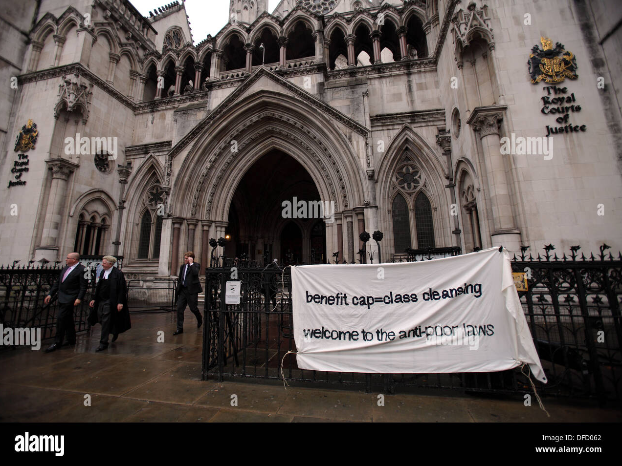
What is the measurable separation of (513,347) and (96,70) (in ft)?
71.2

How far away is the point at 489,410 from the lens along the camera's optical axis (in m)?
2.98

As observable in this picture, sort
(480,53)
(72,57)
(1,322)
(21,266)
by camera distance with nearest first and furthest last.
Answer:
(1,322), (480,53), (21,266), (72,57)

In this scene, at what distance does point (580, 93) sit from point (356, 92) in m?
8.00

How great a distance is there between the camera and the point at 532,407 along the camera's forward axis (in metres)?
3.08

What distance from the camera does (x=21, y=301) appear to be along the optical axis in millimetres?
5786

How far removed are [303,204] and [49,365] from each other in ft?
59.2

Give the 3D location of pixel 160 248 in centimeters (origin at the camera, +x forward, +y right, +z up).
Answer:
(1394, -780, -82)

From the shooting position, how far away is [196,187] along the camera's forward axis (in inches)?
564

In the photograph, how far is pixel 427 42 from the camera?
47.1 feet

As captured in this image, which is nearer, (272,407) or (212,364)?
(272,407)

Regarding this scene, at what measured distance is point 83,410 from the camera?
9.66 feet

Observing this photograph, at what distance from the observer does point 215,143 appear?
47.6ft

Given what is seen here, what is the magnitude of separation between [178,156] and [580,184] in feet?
53.5

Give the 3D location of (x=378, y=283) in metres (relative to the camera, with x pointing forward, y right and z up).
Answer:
(3.67, 0.91, -0.68)

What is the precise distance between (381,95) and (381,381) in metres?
13.8

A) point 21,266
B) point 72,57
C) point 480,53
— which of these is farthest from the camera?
point 72,57

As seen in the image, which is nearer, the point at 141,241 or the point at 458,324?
the point at 458,324

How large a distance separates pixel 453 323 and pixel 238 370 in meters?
3.28

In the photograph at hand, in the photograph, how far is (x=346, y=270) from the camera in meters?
3.75

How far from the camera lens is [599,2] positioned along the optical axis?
8.54 m

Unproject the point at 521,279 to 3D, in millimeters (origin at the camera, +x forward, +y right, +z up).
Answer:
(3602, 2769, -615)

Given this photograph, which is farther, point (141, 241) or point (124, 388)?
point (141, 241)
